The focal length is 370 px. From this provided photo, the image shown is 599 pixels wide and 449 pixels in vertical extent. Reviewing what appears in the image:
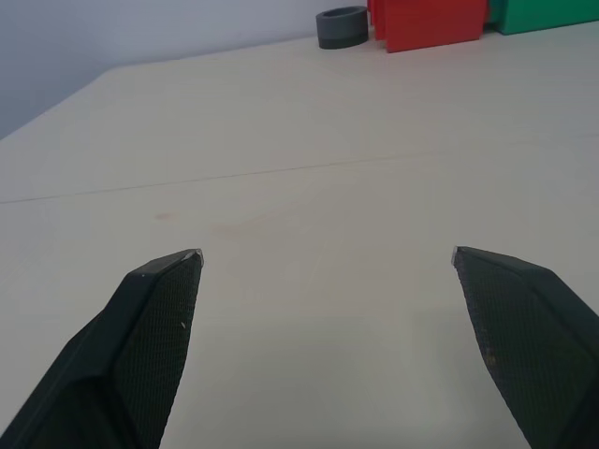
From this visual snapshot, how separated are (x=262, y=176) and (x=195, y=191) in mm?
50

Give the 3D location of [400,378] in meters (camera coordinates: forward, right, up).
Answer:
(0.119, 0.032, -0.049)

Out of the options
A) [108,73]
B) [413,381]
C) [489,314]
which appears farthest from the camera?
[108,73]

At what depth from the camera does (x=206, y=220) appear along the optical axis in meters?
0.236

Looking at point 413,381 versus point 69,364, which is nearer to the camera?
point 69,364

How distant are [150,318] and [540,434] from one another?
0.076 meters

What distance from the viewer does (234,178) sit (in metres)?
0.274

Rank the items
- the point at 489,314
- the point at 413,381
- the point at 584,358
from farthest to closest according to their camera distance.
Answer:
the point at 413,381 > the point at 489,314 > the point at 584,358

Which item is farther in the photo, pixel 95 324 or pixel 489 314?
pixel 489 314

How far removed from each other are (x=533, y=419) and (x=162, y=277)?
7.8cm

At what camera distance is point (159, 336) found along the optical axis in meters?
0.072

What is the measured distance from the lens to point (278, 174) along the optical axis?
26.7 centimetres

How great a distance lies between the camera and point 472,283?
92 millimetres

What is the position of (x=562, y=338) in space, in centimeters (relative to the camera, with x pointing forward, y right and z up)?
(6.3, 4.5, -1.9)

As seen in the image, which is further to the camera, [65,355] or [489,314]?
[489,314]

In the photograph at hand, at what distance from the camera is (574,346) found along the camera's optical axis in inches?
2.38

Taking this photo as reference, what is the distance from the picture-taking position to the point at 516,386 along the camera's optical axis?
7.5cm

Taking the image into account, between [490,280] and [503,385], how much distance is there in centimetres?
2.3

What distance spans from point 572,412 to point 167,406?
0.243 feet

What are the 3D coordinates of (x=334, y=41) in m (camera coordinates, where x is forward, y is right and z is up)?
(0.535, 0.050, 0.270)

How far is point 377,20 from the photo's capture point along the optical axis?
488 mm

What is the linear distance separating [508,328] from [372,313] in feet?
0.225

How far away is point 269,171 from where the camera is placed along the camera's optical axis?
274mm
